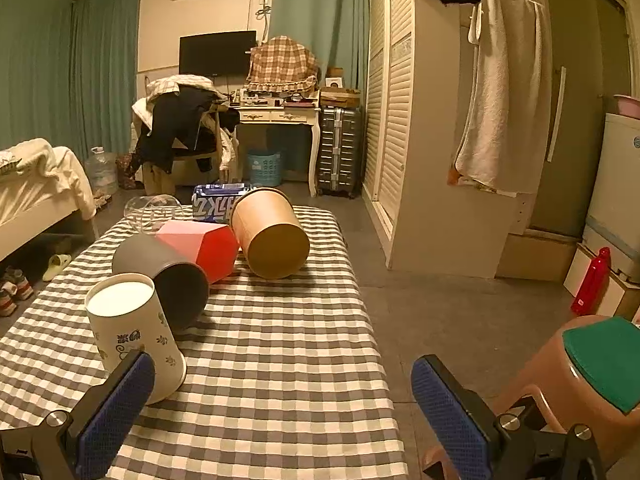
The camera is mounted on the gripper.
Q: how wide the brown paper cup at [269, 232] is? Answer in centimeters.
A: 7 cm.
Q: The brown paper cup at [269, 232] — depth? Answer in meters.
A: 0.33 m.
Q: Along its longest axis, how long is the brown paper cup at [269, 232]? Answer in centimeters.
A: 11 cm.
